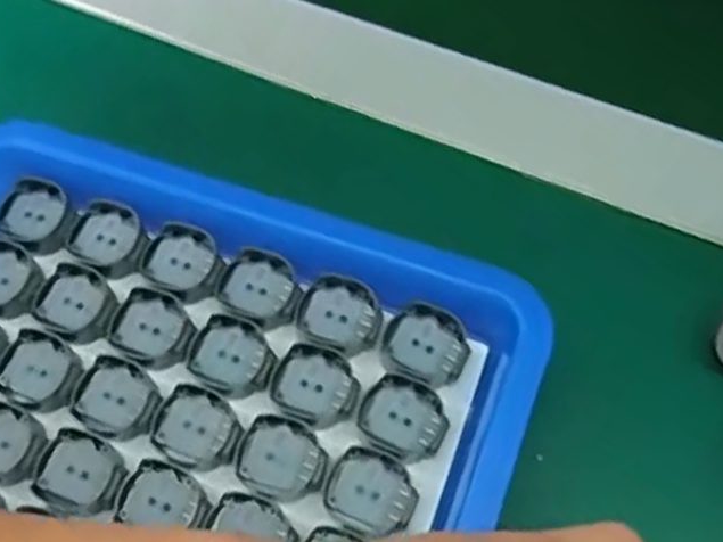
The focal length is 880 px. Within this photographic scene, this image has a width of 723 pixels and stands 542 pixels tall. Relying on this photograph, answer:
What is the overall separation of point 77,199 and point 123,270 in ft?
0.109

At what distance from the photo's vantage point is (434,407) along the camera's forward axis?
28.2cm

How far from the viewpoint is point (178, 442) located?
282 mm

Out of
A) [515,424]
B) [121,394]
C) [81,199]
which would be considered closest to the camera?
[515,424]

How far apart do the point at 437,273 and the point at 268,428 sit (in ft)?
0.245

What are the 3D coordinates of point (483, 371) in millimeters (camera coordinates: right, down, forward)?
(41, 34, 293)

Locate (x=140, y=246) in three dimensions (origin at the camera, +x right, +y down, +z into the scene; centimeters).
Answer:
(-7.7, -0.9, 30.8)

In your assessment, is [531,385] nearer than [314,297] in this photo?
Yes

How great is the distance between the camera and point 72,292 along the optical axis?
30.5cm

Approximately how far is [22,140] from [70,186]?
0.074ft

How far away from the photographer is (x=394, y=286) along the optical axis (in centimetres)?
29.5

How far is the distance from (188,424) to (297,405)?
0.036m

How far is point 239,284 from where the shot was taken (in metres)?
0.303

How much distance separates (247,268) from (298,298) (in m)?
0.022

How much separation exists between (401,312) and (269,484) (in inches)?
2.78

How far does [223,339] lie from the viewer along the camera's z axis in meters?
0.295

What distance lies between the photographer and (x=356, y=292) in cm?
29.9

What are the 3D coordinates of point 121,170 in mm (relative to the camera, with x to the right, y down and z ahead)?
(-88, -37, 320)

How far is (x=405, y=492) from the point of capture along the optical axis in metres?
0.269

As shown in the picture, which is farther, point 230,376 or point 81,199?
point 81,199

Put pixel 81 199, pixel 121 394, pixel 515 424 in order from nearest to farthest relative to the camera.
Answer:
1. pixel 515 424
2. pixel 121 394
3. pixel 81 199

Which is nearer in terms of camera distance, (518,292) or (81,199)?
(518,292)

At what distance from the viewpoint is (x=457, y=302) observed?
0.960 feet
